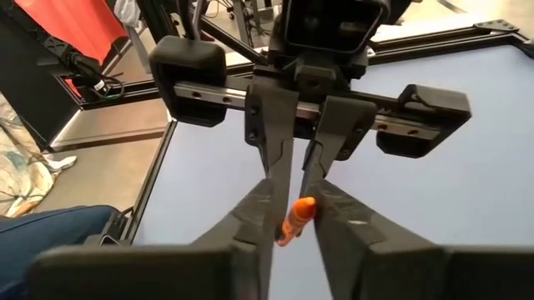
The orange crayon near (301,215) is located 1.2 cm from the end effector's fingertips.
